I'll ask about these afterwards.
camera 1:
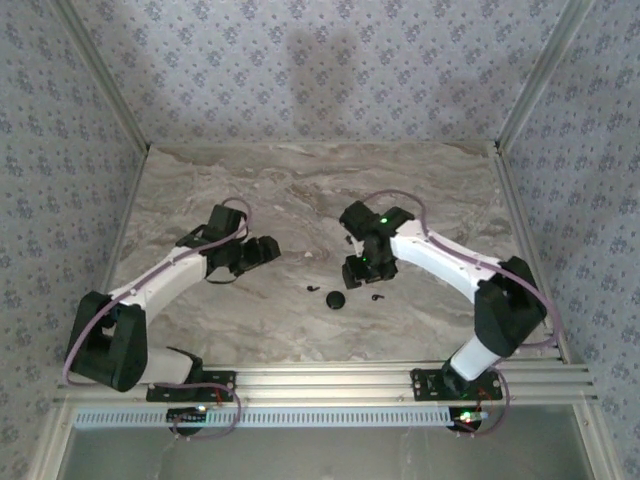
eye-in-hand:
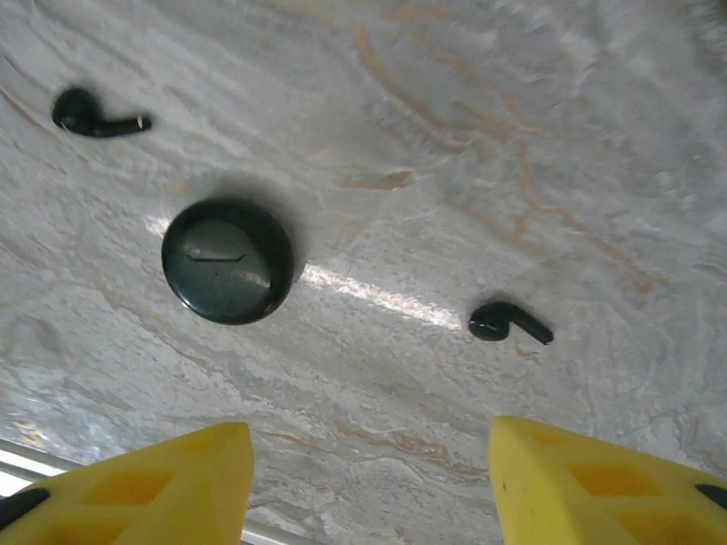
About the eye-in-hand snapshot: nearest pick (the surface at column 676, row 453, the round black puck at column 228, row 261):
The round black puck at column 228, row 261.
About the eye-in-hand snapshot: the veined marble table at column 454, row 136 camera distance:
149 mm.
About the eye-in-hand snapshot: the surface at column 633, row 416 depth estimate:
183 mm.
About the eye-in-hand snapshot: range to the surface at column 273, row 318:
187 mm.
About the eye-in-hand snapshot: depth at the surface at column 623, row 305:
165 mm.
